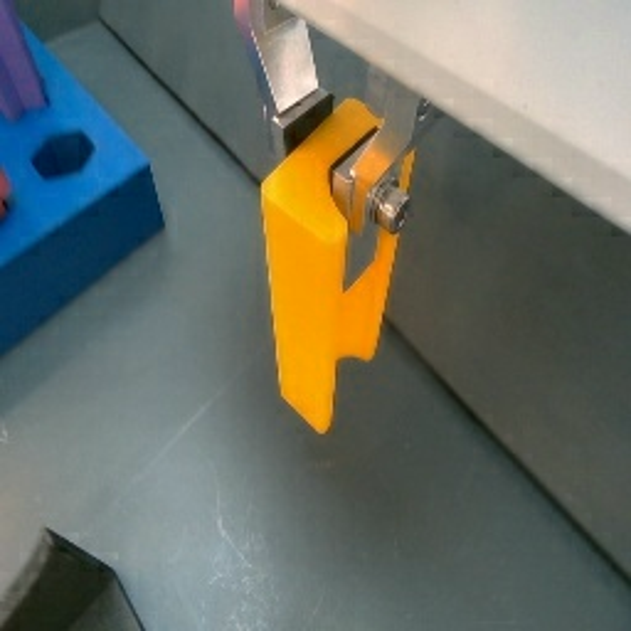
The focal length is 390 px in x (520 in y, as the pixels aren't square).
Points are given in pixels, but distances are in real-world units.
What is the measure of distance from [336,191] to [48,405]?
0.231m

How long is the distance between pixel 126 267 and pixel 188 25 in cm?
20.2

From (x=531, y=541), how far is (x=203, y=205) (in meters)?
0.301

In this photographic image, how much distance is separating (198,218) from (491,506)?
0.271 metres

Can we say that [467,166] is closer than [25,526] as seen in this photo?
No

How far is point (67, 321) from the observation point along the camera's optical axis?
0.896ft

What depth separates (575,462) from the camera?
226mm

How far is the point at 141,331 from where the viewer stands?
0.898 feet

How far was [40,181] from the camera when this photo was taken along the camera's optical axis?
0.859 feet

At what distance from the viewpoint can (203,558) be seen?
0.701ft

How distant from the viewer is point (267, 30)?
0.113m

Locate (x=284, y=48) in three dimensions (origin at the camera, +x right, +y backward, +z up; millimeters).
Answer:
(-7, -118, 62)

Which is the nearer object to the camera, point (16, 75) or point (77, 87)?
point (16, 75)

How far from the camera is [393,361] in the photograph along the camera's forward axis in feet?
0.907

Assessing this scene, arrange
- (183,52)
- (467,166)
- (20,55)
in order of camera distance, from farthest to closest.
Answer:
(183,52) > (20,55) > (467,166)

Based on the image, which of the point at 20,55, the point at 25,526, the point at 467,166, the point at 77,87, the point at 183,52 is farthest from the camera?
the point at 183,52

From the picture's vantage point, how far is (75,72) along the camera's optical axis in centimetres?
40.3

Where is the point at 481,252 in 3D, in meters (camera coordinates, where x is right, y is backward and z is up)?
(0.113, -0.249, 0.031)

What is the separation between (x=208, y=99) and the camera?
365mm

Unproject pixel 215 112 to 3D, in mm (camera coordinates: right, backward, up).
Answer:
(-87, -361, 144)

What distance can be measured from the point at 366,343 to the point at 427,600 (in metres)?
0.116

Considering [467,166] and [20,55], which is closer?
[467,166]

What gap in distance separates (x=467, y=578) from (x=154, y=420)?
20.2 cm
